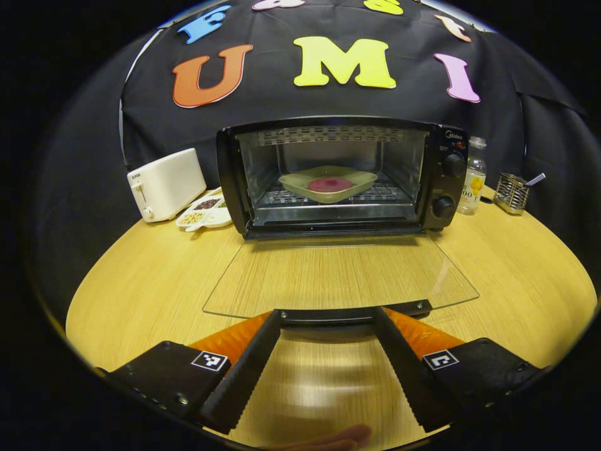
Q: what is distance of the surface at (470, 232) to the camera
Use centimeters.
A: 26.3
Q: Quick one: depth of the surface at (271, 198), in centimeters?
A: 33.1
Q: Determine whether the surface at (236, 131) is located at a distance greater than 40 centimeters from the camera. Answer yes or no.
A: no
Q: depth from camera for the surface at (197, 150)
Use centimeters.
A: 61.1
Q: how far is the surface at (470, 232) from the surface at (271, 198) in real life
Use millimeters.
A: 363
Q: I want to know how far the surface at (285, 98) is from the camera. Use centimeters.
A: 52.9
